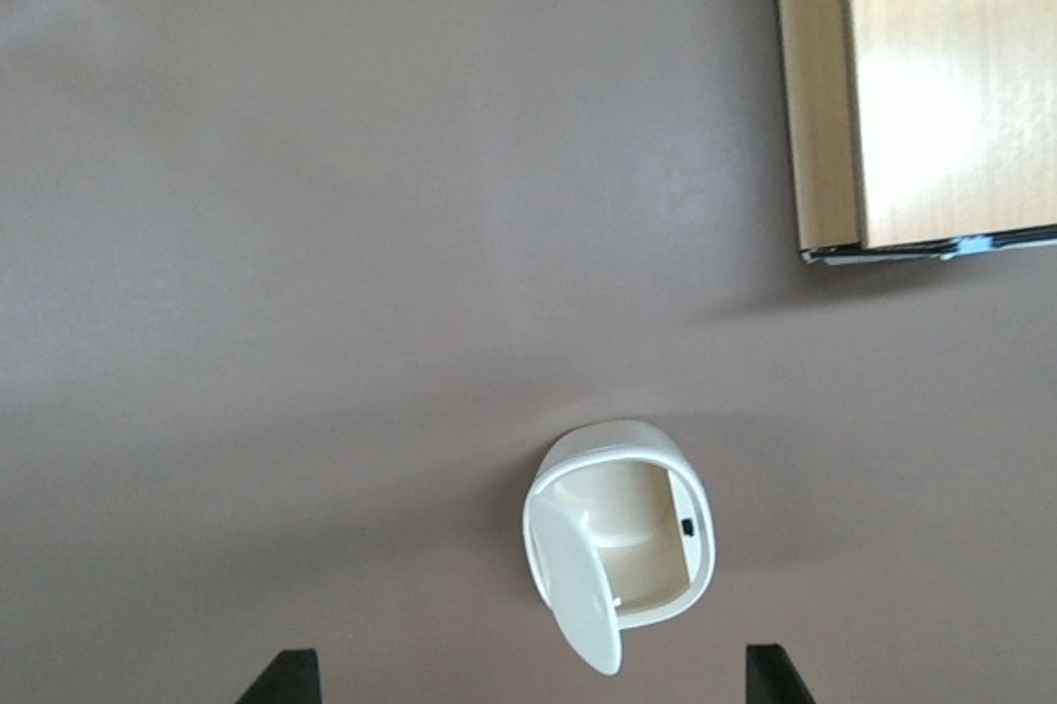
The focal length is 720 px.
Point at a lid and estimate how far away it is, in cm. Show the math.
Pixel: (574, 576)
Edges: (556, 502), (598, 669)
Size in pixels = √((598 − 556)² + (669 − 502)²) = 172 px
Real size ≈ 11.4 cm
Depth = focal length × real size ÷ size in pixels = 720 × 11.4 ÷ 172 = 47.7 cm
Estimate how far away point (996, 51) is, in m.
0.43
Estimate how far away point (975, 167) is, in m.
0.44
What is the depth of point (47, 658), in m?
0.68
